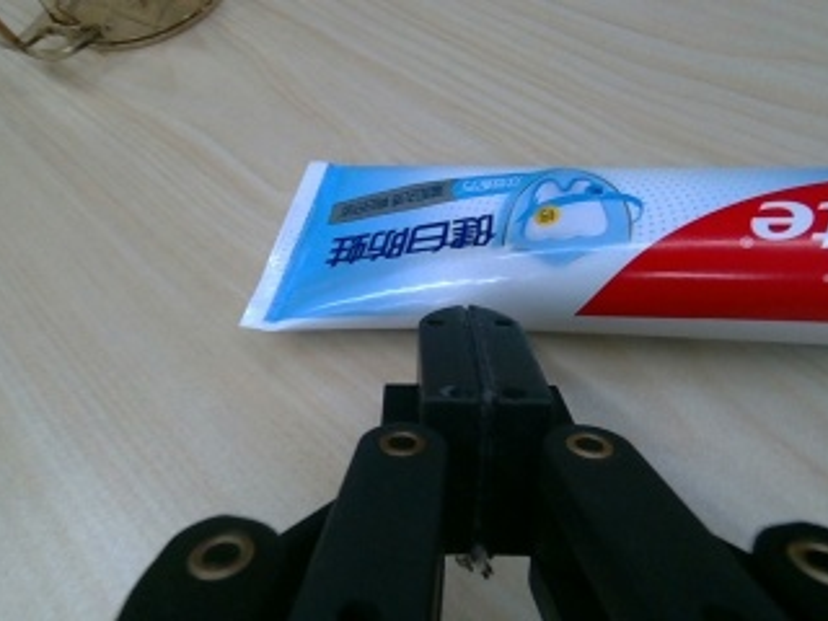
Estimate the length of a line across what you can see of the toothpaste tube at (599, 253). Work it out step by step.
Real size ≈ 3.6 cm
Opposite edges: (599, 329), (600, 171)
Size in pixels = √((600 − 599)² + (329 − 171)²) = 158 px
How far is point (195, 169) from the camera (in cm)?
17.9
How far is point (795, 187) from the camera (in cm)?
11.3
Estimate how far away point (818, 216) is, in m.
0.109
